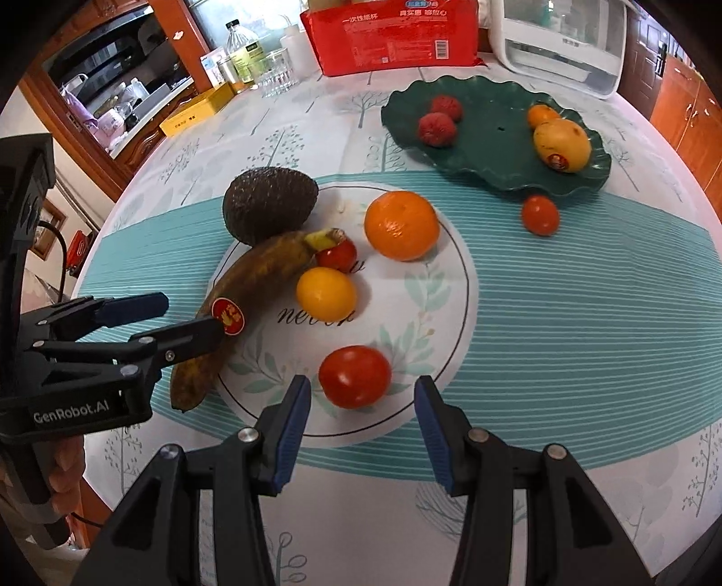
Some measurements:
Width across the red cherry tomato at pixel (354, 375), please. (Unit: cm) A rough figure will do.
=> roughly 4 centimetres
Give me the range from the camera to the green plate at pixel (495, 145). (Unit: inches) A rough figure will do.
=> Its depth is about 8 inches.
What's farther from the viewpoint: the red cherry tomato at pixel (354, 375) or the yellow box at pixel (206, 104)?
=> That's the yellow box.
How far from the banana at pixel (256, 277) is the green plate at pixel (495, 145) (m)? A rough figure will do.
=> 0.24 metres
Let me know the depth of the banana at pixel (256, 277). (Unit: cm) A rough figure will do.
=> Approximately 16 centimetres.
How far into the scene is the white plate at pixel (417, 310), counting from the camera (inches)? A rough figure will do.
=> That's 6 inches.
